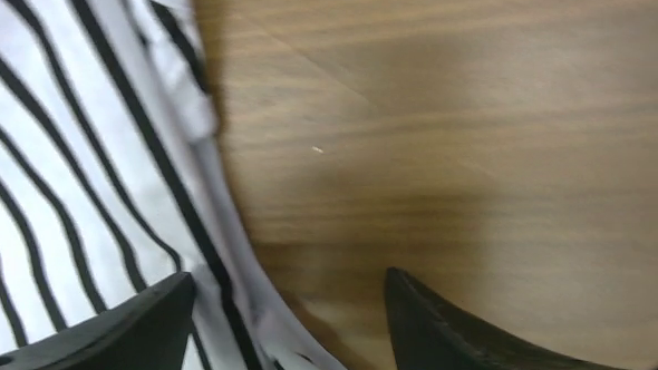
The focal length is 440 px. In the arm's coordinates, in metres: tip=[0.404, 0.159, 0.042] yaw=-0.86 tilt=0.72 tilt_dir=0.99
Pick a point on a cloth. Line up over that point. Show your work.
Cloth: at (46, 177)
Spot straight below the gripper: (296, 272)
Gap right in the image ~ -0.098 m
Gap up in the image ~ 0.034 m
Image right, in the arm's axes = (cos(yaw), sin(yaw)) = (cos(-0.86), sin(-0.86)) = (0.652, -0.758)
Image up, in the arm's axes = (-sin(yaw), cos(yaw)) = (0.758, 0.652)
Move = gap right * image right + gap up * image up = -0.098 * (0.652, -0.758) + 0.034 * (0.758, 0.652) = (-0.038, 0.096) m
Goal = tip + move = (0.404, 0.159) + (-0.038, 0.096) = (0.366, 0.255) m
Length of the move = sqrt((-0.038)**2 + 0.096**2) = 0.103 m
Lined up before moving (within 0.02 m)? 0.103 >= 0.02, so no
